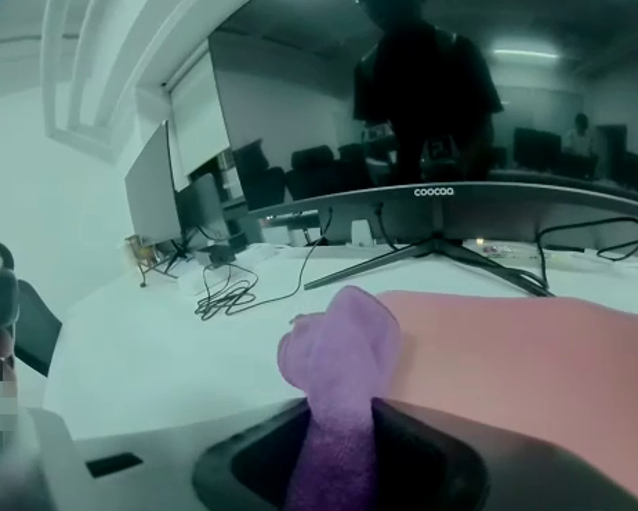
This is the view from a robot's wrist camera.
Measured from the camera, the surface at (438, 397) is 9.6 cm away.
The camera is separated from the purple cloth at pixel (341, 347) by 9.6 cm.
Straight-line distance, the purple cloth at pixel (341, 347) to the surface at (174, 315): 34.9 cm.
The distance between the lens and the surface at (485, 252) is 27.8 cm.
As the crow flies, the surface at (438, 397) to the surface at (218, 153) is 117.7 cm.
Relative to the camera, the surface at (402, 223) is deeper than the surface at (515, 129) by 22.6 cm.
Measured point to point, the surface at (231, 410) and the surface at (515, 129) are 35.5 cm apart.
